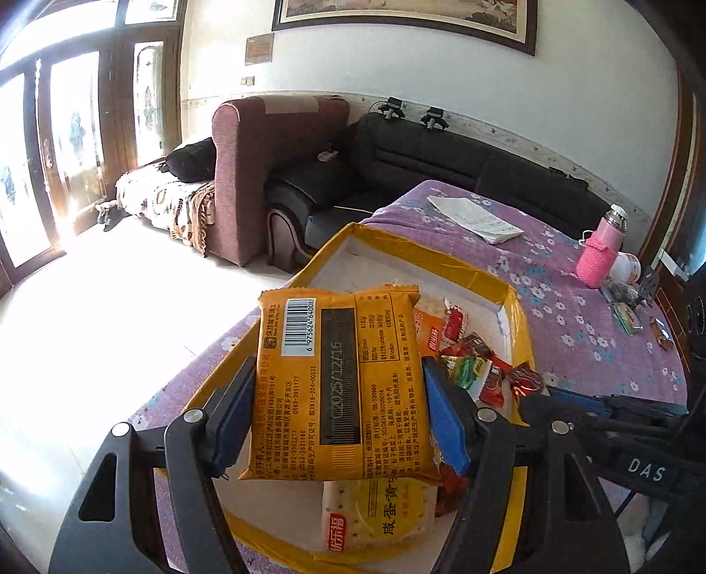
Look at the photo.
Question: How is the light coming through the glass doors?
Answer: Very bright and overexposed

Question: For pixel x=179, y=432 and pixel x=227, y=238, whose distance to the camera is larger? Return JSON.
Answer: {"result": "pixel x=227, y=238"}

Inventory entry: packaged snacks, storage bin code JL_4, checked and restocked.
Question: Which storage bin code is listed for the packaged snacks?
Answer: JL_4

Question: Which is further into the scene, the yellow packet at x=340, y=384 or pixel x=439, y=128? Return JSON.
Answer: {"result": "pixel x=439, y=128"}

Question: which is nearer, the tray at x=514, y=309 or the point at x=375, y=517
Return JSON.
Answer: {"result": "point at x=375, y=517"}

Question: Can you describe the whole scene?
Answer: A gripper is holding a packaged item over a tray on a table with a purple flowered cloth, where a pink bottle and some papers also sit. Behind the table are a black sofa and a reddish-brown armchair or sofa against a white wall with a framed picture. Glass doors on the left let sunlight onto a pale floor.

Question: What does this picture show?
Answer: A black gripper with blue pads holds an orange snack packet above a yellow-edged tray of wrapped snacks in a living room.

